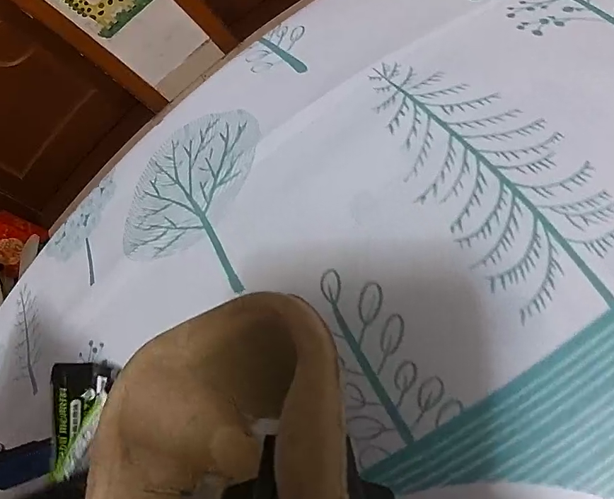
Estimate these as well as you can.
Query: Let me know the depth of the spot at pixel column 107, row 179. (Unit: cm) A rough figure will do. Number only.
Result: 28
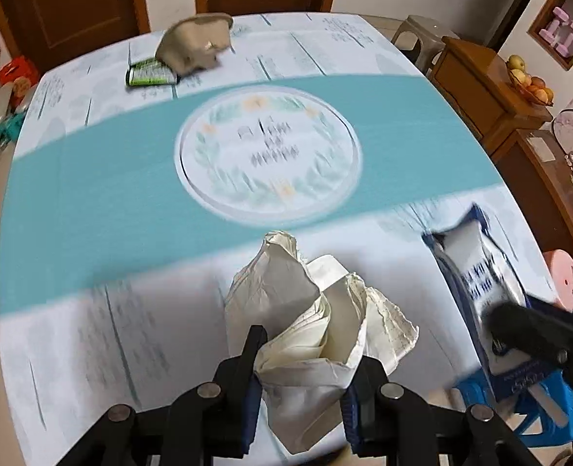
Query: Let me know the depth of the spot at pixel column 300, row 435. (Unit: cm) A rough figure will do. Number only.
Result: 9
